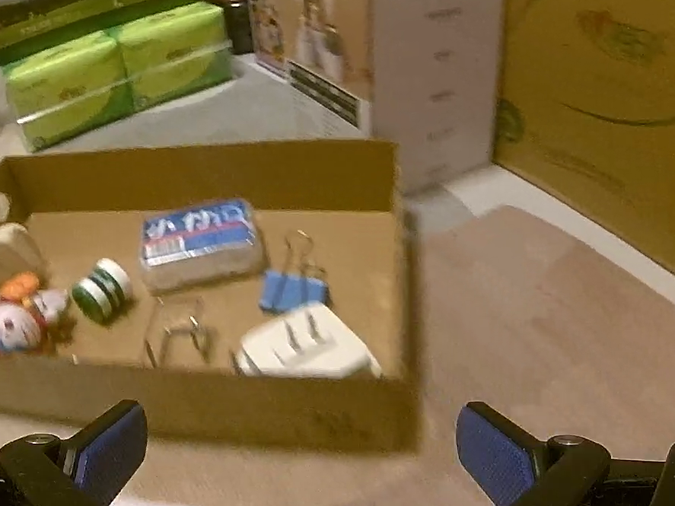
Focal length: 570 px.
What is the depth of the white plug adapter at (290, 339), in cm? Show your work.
Real size ~ 6.7 cm
Opposite edges: (243, 338), (364, 342)
Size in the image = sqrt((364 - 243)**2 + (342 - 338)**2) = 121 px
Distance from the camera = focal length * real size / size in the image = 570 * 6.7 / 121 = 31.6 cm
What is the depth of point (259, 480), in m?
0.275
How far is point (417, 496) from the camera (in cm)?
26.1
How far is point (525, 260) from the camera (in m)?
0.381
